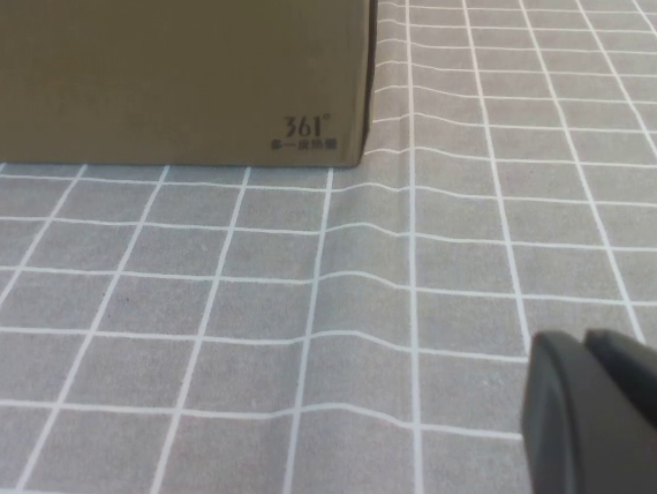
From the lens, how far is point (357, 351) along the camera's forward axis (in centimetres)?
29.6

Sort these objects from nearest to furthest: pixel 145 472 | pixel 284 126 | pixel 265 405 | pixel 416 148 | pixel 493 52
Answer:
pixel 145 472 < pixel 265 405 < pixel 284 126 < pixel 416 148 < pixel 493 52

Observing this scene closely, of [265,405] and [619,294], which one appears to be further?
[619,294]

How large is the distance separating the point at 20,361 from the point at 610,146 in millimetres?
346

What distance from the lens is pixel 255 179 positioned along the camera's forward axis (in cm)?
39.8

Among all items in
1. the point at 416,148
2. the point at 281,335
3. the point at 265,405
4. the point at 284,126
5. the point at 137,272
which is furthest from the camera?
the point at 416,148

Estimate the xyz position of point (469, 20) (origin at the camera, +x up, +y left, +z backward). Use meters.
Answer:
(0.184, -0.114, -0.571)

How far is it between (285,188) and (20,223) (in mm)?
142

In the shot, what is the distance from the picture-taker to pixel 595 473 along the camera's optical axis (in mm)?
68

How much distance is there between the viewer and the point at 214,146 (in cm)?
39.4

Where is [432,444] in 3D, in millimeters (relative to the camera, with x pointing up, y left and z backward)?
(-74, -39, -263)

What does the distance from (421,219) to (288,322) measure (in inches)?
3.99

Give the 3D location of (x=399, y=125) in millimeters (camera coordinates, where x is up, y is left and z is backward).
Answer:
(77, -45, -443)

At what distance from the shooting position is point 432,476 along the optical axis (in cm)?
25.3

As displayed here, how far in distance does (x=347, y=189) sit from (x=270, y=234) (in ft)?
0.188

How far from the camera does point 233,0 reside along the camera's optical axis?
0.333m

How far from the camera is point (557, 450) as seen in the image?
0.254 ft

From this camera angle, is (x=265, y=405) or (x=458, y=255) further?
(x=458, y=255)

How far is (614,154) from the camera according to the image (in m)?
0.419

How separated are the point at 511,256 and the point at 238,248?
0.136 meters

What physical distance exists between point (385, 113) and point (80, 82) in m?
0.190

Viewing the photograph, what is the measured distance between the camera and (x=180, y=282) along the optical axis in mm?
330

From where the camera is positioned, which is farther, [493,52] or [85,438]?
[493,52]
